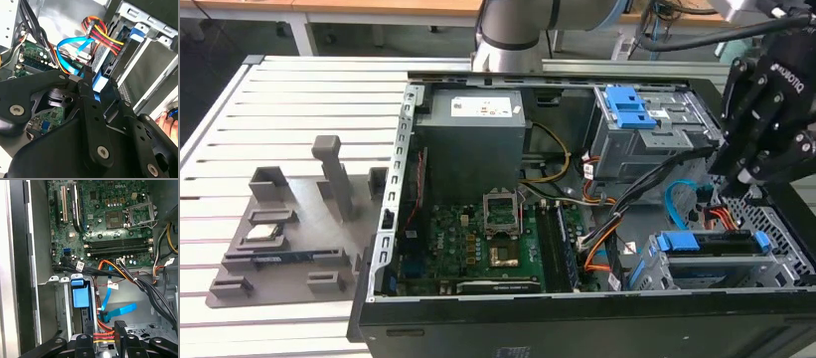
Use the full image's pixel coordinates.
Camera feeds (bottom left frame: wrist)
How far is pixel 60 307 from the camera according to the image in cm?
36.8

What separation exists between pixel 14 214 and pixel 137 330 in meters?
0.335

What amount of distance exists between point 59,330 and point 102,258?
0.676 feet

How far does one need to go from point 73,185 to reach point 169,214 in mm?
201

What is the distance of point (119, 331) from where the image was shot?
0.129m

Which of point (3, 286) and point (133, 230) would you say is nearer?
point (133, 230)

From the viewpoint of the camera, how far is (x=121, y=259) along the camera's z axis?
32.7 centimetres

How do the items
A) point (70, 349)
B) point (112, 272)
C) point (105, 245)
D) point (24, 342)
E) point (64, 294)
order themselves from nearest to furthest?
1. point (70, 349)
2. point (24, 342)
3. point (112, 272)
4. point (105, 245)
5. point (64, 294)

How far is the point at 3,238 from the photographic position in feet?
1.292

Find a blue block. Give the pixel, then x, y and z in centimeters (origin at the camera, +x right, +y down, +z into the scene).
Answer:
(81, 296), at (-1.1, 3.9, 21.1)

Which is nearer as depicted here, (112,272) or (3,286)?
(112,272)

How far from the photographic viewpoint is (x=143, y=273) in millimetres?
350

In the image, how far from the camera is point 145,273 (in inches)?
13.78

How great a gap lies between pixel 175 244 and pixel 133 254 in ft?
0.369

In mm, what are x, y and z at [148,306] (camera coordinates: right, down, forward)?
(146, 94, 356)

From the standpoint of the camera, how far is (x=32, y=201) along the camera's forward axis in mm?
248

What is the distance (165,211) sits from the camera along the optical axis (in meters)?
0.289

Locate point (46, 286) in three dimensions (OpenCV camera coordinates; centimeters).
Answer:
(-8.9, 3.8, 31.7)
